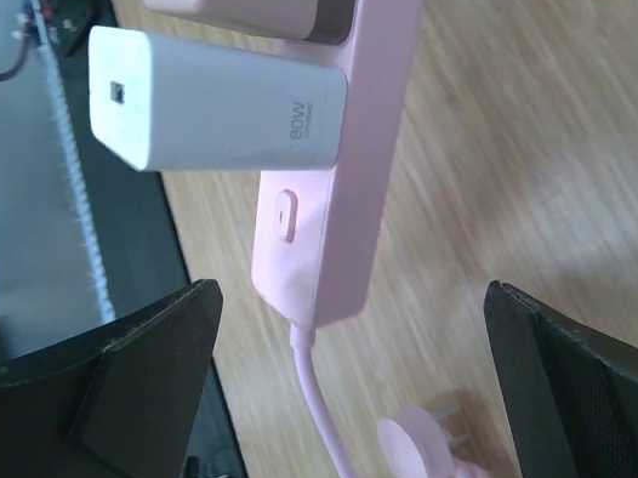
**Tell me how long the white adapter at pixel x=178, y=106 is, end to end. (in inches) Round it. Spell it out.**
three inches

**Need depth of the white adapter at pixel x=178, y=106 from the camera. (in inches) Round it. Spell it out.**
four inches

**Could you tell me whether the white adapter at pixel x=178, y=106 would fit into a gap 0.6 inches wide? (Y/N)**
N

